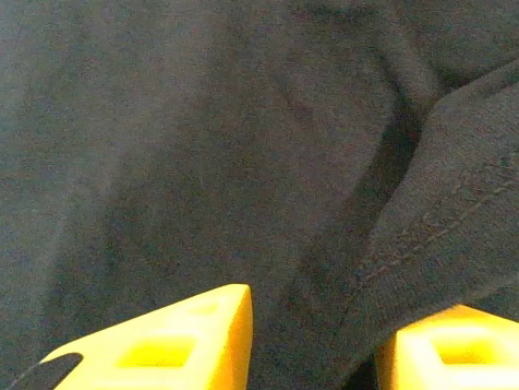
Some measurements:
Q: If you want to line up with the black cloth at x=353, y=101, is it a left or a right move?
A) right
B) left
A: A
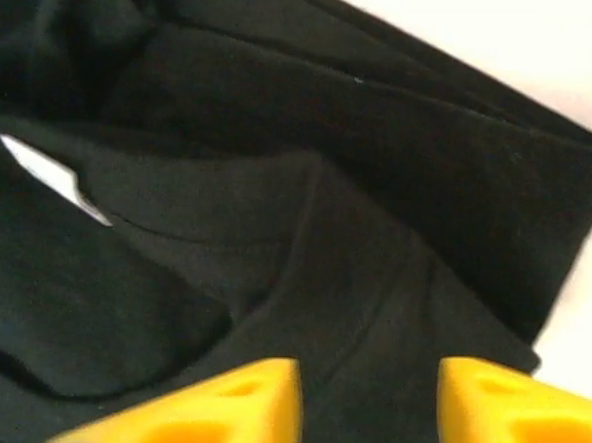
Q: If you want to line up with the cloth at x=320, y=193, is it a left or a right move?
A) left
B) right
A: A
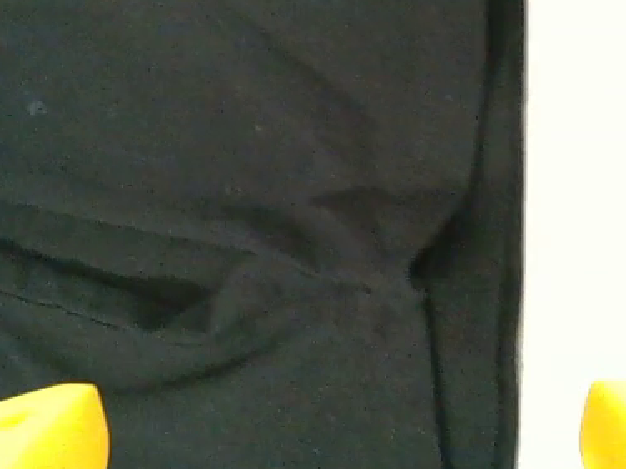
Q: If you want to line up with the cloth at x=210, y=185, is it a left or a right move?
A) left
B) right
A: A
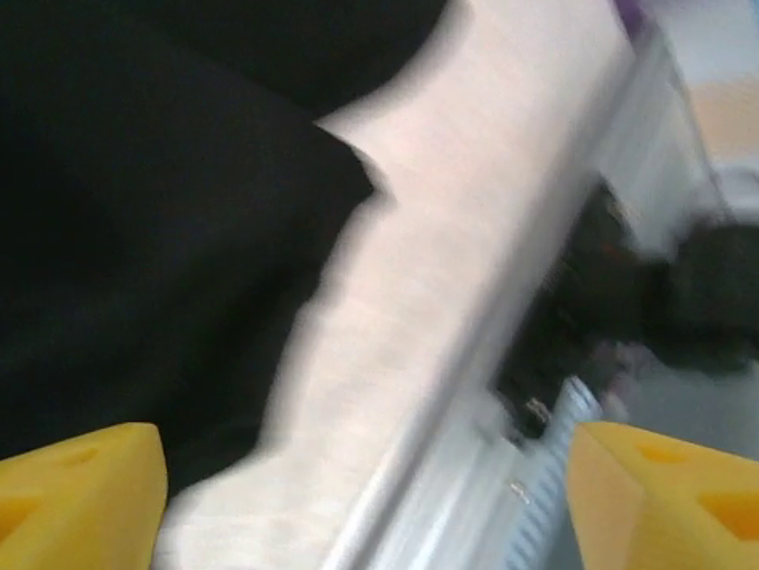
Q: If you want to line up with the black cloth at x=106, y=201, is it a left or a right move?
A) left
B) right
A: A
